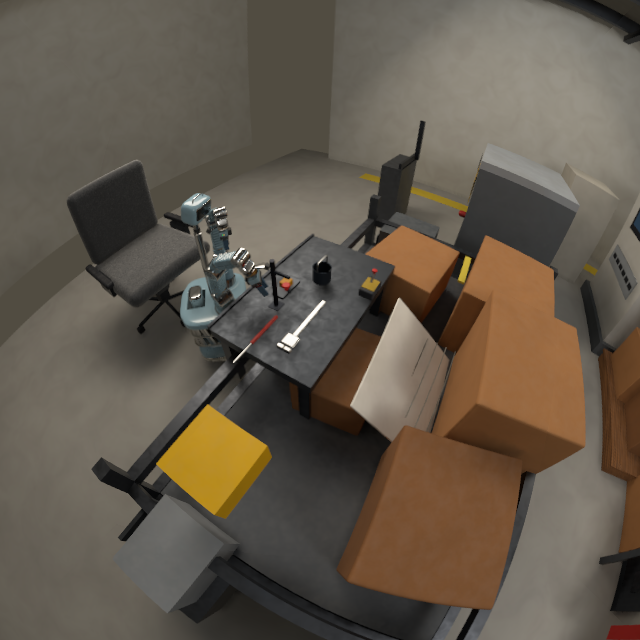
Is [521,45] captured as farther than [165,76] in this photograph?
No

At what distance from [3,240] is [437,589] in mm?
5751

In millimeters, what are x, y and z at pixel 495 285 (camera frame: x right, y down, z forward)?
(1028, -202, 1555)

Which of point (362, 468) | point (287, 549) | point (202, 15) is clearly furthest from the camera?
point (202, 15)

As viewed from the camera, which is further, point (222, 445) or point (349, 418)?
point (349, 418)

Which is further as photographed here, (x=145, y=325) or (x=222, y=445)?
(x=145, y=325)

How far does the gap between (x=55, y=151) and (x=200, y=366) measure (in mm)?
4181

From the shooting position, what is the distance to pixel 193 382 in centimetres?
217.0

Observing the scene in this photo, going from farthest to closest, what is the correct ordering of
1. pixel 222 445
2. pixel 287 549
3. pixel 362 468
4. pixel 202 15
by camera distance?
pixel 202 15, pixel 362 468, pixel 287 549, pixel 222 445

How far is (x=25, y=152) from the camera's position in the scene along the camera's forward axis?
2.308 m

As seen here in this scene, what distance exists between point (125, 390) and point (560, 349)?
291.3 cm

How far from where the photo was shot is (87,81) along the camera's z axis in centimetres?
253.7

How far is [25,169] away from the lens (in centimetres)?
243.9

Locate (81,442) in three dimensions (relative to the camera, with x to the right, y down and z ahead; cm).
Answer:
(-186.9, 96.0, 170.7)

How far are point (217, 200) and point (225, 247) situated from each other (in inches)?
121.64

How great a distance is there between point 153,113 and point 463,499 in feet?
20.750

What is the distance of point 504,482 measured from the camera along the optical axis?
0.884 m

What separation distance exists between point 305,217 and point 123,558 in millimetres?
3927

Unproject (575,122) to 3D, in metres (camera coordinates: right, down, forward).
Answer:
(3.923, -3.033, 2.712)

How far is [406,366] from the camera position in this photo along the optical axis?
1.483m

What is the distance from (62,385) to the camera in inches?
79.11

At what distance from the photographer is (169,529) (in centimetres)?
85.7

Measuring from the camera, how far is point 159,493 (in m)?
1.177
